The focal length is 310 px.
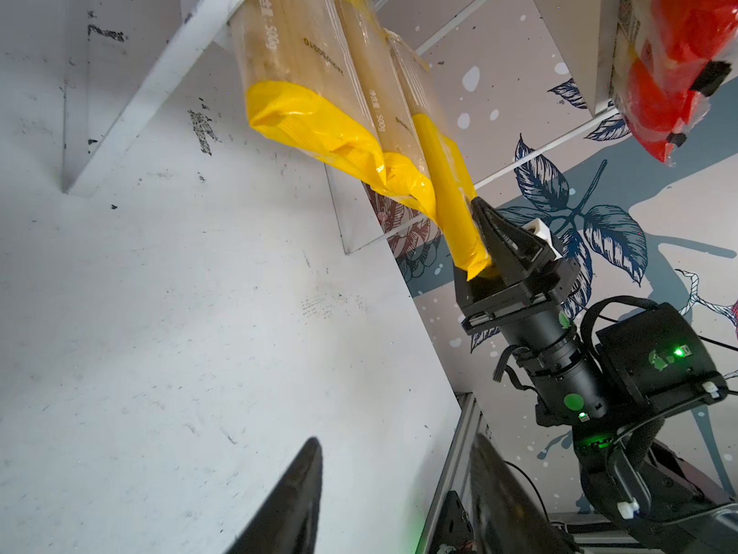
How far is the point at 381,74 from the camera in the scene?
0.755ft

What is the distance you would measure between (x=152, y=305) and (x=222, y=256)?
0.071 meters

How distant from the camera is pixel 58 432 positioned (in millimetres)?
183

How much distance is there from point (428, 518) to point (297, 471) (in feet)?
1.333

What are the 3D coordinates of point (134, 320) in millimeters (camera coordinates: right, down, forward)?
(-158, 27, 227)

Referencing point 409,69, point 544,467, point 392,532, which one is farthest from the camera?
point 544,467

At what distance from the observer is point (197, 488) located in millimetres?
221

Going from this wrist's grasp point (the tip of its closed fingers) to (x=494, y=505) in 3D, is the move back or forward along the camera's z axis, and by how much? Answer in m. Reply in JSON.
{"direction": "back", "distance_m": 0.025}

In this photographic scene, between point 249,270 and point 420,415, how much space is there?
31.0cm

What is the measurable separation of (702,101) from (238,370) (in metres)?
0.347

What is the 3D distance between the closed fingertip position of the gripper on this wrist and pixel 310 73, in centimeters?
14.6

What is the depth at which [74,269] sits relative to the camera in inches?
8.35

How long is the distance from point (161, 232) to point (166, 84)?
0.421 feet

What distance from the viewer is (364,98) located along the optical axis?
0.626ft

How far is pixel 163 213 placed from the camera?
26.8 cm

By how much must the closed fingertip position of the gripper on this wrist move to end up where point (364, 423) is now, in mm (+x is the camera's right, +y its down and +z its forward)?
(-11, 107, 267)

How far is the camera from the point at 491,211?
10.61 inches

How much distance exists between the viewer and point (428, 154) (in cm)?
25.8

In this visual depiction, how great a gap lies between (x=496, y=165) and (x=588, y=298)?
0.259 metres

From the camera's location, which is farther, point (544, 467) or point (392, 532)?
point (544, 467)

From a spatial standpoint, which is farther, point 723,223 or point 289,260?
point 723,223

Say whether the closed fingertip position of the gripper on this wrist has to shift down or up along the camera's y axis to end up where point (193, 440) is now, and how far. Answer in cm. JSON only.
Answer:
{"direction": "down", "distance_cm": 5.7}

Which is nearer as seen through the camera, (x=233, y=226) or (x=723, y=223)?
(x=233, y=226)

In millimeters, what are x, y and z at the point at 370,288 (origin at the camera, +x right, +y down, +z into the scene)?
(5, 15, 471)

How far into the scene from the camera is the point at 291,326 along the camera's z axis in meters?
0.330

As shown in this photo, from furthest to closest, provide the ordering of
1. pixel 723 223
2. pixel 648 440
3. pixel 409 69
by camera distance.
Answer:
pixel 723 223 > pixel 409 69 > pixel 648 440

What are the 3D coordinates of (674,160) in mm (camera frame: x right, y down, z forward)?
(427, -152, 395)
